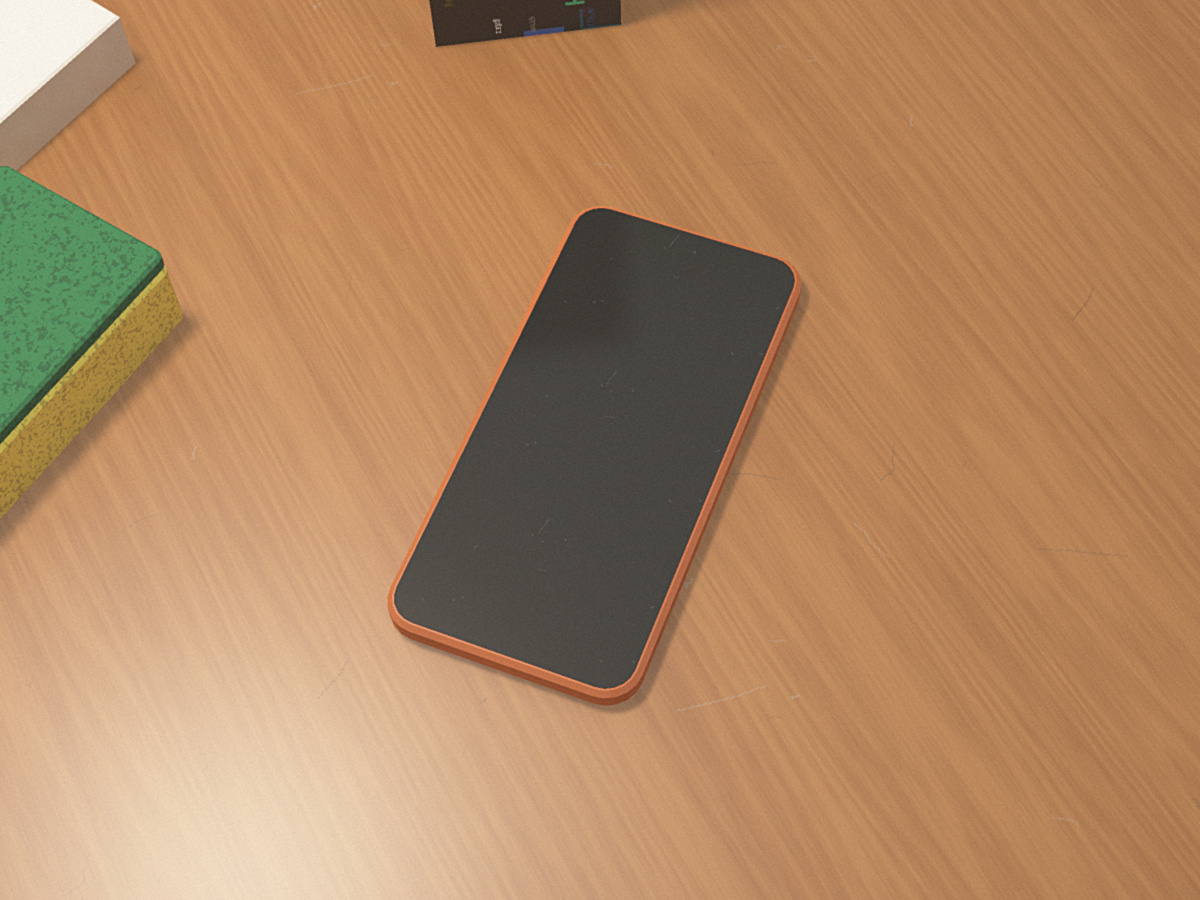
is pixel (618,552) more distant from the lens than pixel (723,7) Answer: no
Checking: how far is the phone at (597,456) from my camera right now? Answer: about 21.9 inches
Pixel (434,776) — depth? Answer: about 20.4 inches
I'd like to know which is nearer the camera: pixel (611,751) or pixel (152,93). Answer: pixel (611,751)
What depth would a depth sensor at the camera report for pixel (682,281)? Answer: about 23.1 inches
Guess how far pixel (426,432) is from the lens. Answer: about 22.5 inches
